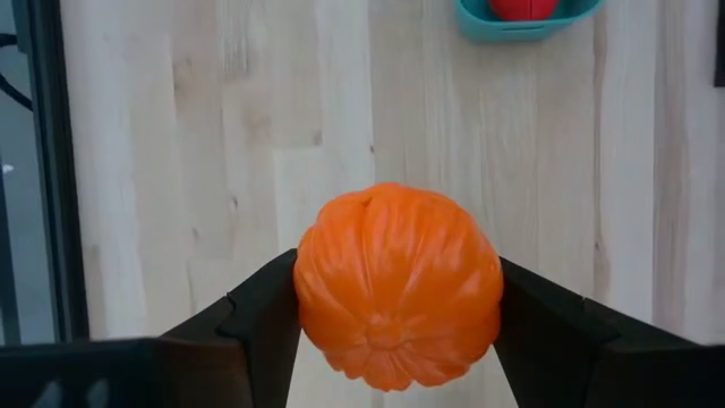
Input: Distance from the end of the fingers to the orange round produce, please. Use a full sentence.
Output: The gap from the gripper tips to the orange round produce is around 3.8 cm.
